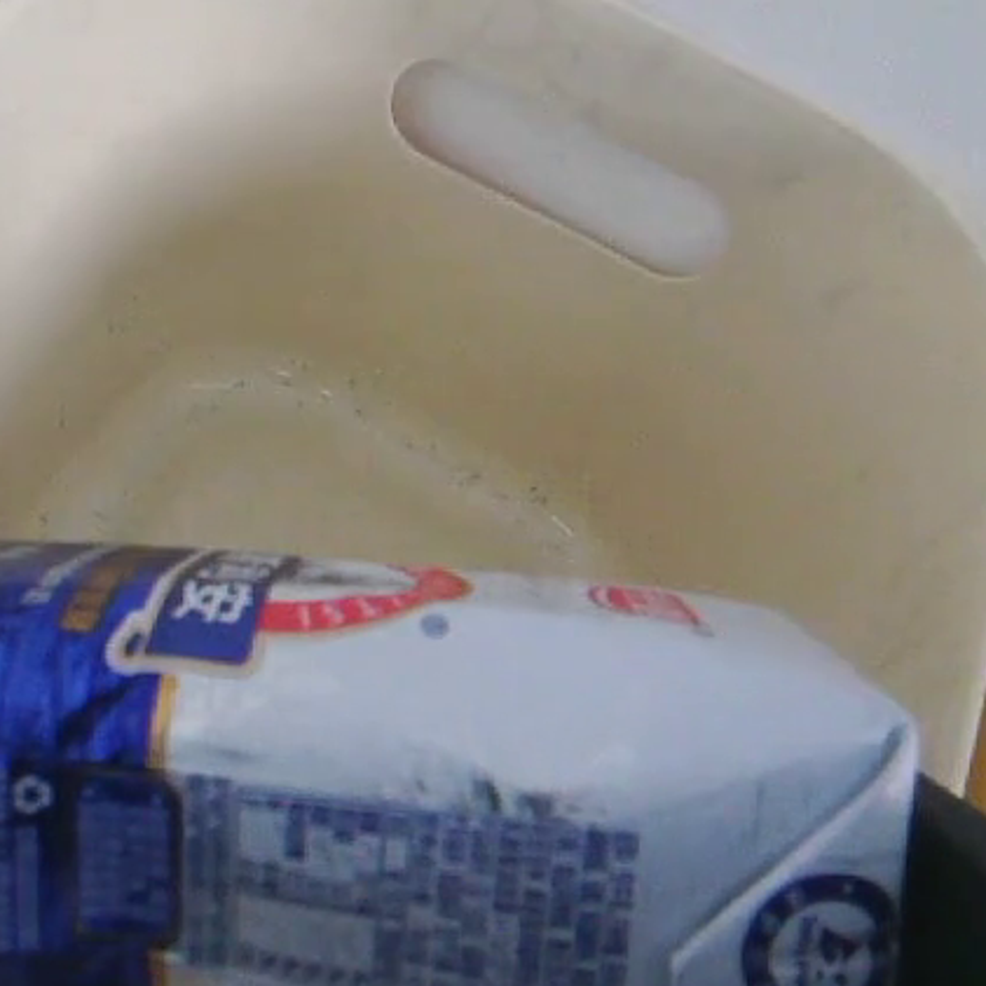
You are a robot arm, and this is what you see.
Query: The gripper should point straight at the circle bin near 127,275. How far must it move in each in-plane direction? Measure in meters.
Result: left: 0.047, up: 0.031
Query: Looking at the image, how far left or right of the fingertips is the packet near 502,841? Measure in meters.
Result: right: 0.012
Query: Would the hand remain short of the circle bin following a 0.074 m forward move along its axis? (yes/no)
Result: yes
